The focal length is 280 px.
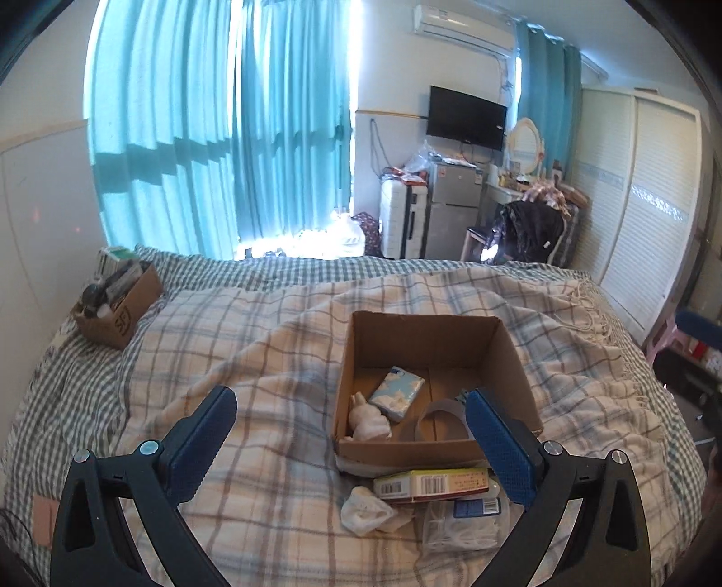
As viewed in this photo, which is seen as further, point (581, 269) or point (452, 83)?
point (581, 269)

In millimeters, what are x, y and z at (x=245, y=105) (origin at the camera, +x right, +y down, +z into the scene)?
(-887, -1509, 1704)

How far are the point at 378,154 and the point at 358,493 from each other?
2.242 m

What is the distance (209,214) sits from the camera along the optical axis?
148.5 centimetres

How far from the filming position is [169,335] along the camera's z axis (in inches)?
14.58

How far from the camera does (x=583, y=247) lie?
2.051 meters

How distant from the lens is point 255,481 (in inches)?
8.39

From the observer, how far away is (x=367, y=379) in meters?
0.402

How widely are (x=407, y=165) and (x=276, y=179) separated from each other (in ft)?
3.472

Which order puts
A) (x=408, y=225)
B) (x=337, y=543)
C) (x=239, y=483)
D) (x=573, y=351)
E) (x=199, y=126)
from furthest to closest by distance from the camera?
(x=408, y=225) → (x=199, y=126) → (x=573, y=351) → (x=239, y=483) → (x=337, y=543)

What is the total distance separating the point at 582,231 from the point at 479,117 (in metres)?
1.447

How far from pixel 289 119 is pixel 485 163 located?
1.677 m

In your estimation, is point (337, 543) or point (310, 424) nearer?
point (337, 543)

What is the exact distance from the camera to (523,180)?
6.413 feet

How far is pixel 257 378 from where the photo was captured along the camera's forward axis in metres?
0.338

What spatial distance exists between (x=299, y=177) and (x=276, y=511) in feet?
7.587

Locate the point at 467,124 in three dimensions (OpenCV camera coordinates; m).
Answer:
(0.874, -1.385, 1.855)

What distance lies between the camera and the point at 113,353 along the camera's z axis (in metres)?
0.398

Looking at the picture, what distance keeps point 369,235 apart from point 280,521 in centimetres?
202.8

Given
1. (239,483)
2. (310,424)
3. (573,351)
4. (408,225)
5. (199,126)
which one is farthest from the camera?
(408,225)

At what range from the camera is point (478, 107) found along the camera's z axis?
5.813ft

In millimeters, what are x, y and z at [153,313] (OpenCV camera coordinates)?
(-432, 36, 462)

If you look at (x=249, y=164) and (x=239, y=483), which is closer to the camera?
(x=239, y=483)
